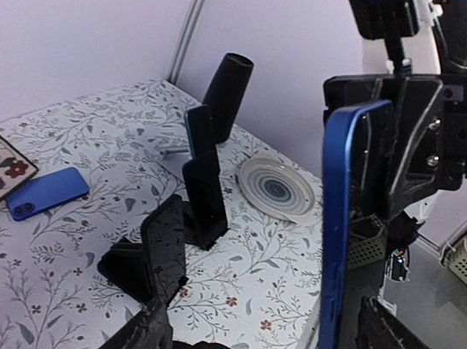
> What direction, left or right, puts the gripper in line with the black phone near (x=200, y=171)?
Options: right | left
left
> How far forward of the tool tip is the black phone near (x=200, y=171), along the tool axis?
Options: 0.105 m | 0.317 m | 0.152 m | 0.219 m
0.317 m
